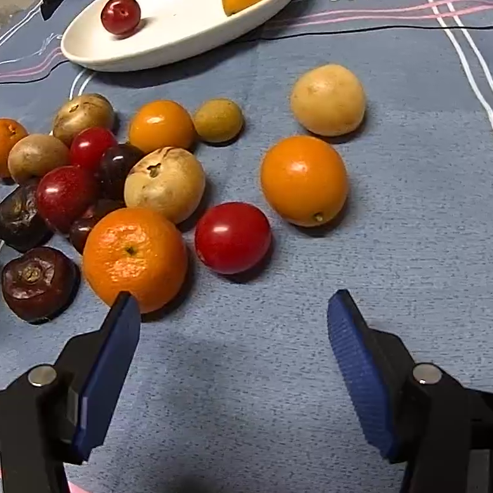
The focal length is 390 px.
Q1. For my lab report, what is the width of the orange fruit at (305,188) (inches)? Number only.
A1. 1.4

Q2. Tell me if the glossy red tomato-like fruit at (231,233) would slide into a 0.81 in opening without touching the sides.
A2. no

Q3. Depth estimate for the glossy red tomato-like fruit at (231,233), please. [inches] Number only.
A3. 6.0

